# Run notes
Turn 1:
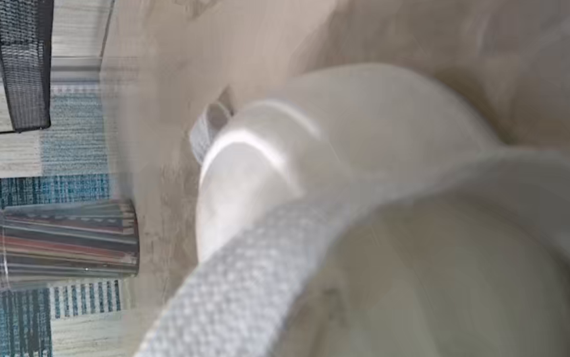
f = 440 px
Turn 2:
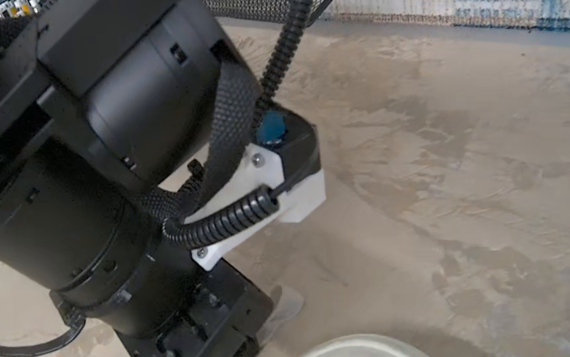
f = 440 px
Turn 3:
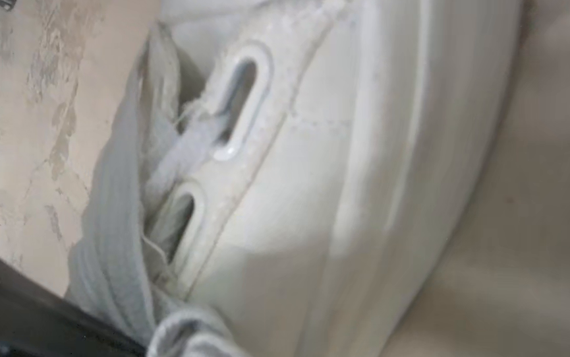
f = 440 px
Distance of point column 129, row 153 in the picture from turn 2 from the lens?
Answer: 14.3 centimeters
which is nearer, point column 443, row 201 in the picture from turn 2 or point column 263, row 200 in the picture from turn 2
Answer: Point column 263, row 200 in the picture from turn 2
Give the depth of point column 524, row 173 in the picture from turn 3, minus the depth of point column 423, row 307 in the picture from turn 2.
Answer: -18.3 centimeters
